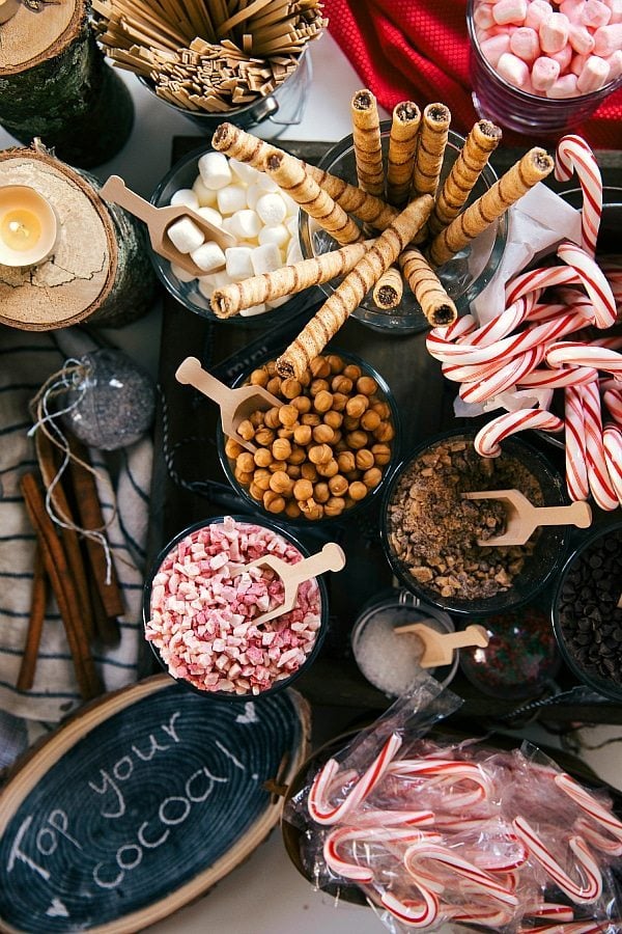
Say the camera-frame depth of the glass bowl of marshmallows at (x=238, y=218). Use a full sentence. The distance from the camera to the glass bowl of marshmallows at (x=238, y=218) comes out to 30.2 inches.
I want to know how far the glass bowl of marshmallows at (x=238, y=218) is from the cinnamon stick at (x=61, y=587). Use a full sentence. As the crow flies, the glass bowl of marshmallows at (x=238, y=218) to the cinnamon stick at (x=61, y=587) is 11.0 inches.
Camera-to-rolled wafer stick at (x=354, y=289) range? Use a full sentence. Looking through the camera, the rolled wafer stick at (x=354, y=289) is about 26.2 inches away.
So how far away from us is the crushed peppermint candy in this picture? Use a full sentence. Relative to the camera, the crushed peppermint candy sits at a depth of 29.9 inches.
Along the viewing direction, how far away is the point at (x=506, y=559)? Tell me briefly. The point at (x=506, y=559) is at a depth of 30.8 inches.
